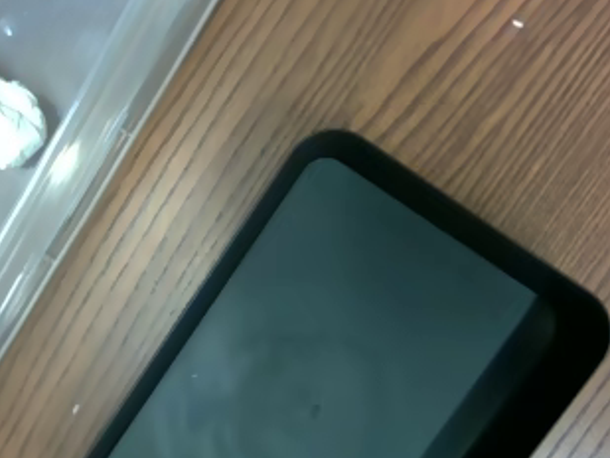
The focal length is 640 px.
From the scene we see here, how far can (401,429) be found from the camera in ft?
1.203

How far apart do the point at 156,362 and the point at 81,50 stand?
18.3 centimetres

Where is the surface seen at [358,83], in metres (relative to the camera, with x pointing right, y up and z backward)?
(0.028, 0.080, -0.366)

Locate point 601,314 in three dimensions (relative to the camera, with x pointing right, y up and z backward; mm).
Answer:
(160, -48, -371)

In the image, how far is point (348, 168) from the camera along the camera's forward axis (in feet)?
1.194

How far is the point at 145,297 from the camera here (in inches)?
14.21

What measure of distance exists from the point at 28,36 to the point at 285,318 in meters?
0.218

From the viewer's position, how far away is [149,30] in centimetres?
33.3

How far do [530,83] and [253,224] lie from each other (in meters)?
0.168

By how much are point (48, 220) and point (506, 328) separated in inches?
10.32

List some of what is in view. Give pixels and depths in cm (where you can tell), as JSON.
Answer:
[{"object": "clear tub", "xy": [93, 174]}, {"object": "black tray", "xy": [328, 389], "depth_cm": 36.4}]

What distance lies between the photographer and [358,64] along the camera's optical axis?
0.366 meters

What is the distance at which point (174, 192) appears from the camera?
0.362 meters

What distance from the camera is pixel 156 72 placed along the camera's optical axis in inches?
14.08

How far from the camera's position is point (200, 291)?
0.361 meters
